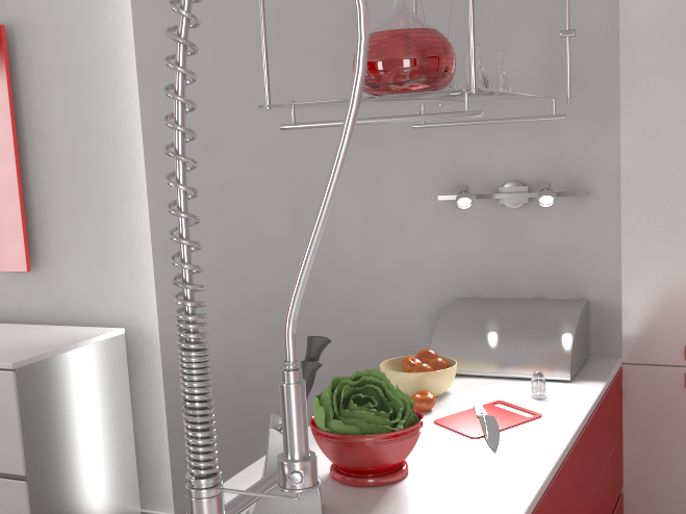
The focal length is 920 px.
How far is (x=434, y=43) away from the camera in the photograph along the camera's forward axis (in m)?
1.83

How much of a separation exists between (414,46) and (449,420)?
881 mm

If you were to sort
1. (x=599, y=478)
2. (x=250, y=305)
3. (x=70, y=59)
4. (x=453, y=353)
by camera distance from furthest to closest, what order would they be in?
1. (x=70, y=59)
2. (x=250, y=305)
3. (x=453, y=353)
4. (x=599, y=478)

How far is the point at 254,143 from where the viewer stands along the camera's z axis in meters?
3.13

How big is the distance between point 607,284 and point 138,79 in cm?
176

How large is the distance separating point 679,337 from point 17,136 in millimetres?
2697

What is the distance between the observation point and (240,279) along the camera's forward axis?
323 centimetres

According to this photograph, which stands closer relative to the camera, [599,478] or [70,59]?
[599,478]

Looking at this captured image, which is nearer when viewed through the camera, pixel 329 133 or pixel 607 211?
pixel 607 211

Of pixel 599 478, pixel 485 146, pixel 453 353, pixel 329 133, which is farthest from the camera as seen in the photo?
pixel 329 133

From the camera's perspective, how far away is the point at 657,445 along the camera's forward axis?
271 centimetres

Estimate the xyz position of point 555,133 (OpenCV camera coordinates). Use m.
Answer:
(0.62, -0.36, 2.72)

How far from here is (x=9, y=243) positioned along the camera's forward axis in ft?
12.6

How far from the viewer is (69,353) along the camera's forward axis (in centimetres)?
335

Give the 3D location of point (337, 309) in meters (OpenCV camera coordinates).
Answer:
(-0.02, 0.18, 3.08)

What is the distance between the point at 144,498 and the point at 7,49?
193 cm

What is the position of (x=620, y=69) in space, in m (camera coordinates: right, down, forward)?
(0.78, -0.53, 2.62)

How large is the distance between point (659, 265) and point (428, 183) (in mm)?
730

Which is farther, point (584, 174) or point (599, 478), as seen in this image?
point (584, 174)

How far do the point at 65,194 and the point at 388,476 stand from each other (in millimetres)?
2421

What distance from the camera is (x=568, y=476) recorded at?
6.52 feet

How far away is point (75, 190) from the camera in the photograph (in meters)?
3.74

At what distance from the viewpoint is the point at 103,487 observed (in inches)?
138
